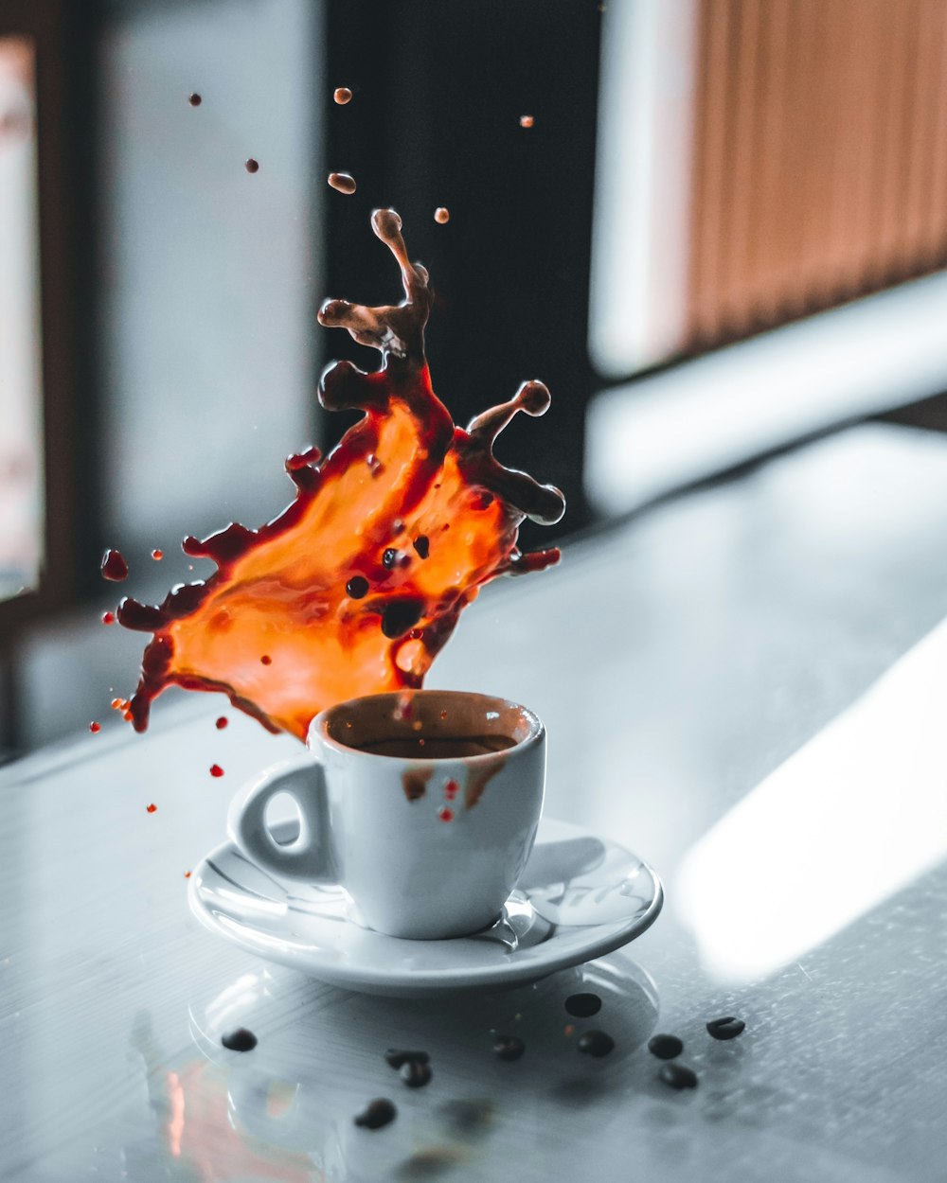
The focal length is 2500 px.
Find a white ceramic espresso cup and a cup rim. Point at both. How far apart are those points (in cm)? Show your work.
White ceramic espresso cup: pixel (408, 808), depth ~ 63.7 cm
Cup rim: pixel (426, 761), depth ~ 63.3 cm
Gap across the image ~ 1.3 cm
Depth gap = 63.7 - 63.3 = 0.4 cm
Distance = sqrt(gap across the image**2 + depth gap**2) = sqrt(1.3**2 + 0.4**2) = 1.4 cm
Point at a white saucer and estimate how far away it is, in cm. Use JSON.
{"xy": [508, 954], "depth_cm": 64.0}
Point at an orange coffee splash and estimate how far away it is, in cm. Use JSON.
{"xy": [353, 539], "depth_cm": 70.6}
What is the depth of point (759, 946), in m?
0.70
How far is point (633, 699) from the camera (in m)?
0.91
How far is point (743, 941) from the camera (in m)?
0.70
